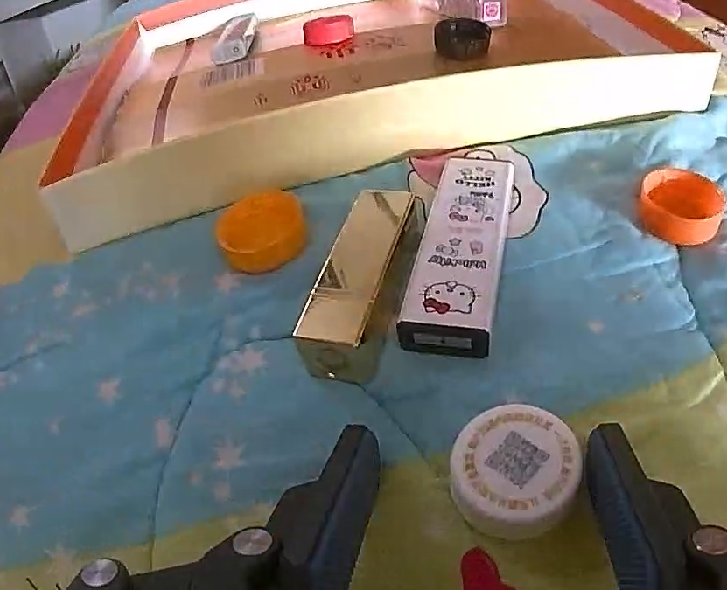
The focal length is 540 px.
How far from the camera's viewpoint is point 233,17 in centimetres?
34.6

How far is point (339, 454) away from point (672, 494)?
67mm

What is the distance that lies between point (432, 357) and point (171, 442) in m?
0.076

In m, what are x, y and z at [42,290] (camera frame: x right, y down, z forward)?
(-0.131, -0.002, 0.189)

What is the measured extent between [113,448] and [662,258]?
17.8 centimetres

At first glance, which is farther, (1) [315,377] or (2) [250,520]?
(1) [315,377]

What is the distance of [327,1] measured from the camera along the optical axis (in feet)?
1.156

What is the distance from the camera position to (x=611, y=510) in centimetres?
8.8

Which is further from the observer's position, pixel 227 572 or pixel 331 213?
pixel 331 213

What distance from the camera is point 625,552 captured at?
7.8cm

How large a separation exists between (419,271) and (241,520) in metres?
0.083

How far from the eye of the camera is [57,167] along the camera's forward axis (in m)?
0.197

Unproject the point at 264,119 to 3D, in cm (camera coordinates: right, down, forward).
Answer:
(-3.7, -6.1, 18.1)

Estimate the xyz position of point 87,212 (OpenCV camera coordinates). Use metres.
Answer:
(-0.109, -0.031, 0.188)

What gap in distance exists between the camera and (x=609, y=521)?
0.294 ft

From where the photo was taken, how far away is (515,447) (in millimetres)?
110

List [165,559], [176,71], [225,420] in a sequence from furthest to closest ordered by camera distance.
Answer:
[176,71] → [225,420] → [165,559]

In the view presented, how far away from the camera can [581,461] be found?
0.341 ft

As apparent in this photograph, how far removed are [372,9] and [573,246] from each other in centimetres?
26.3

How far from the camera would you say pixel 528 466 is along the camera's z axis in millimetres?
106

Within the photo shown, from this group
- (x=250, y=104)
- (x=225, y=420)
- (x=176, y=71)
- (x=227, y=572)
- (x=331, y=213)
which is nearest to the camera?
(x=227, y=572)

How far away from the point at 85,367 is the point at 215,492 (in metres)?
0.068

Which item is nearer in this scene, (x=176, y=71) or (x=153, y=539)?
(x=153, y=539)
